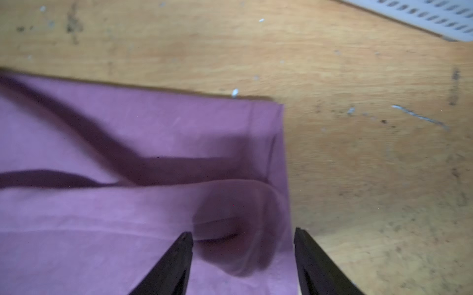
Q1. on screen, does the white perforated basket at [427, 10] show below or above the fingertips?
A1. above

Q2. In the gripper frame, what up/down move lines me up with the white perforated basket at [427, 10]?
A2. 4.9 inches up

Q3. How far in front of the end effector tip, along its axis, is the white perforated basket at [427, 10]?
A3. around 5.0 inches

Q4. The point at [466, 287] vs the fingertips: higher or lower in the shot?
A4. lower

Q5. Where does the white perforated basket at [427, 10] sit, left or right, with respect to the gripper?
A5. right

